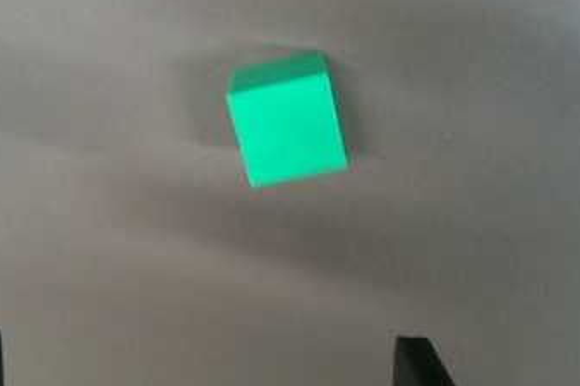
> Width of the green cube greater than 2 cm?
yes
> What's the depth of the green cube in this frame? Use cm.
approximately 21.5 cm
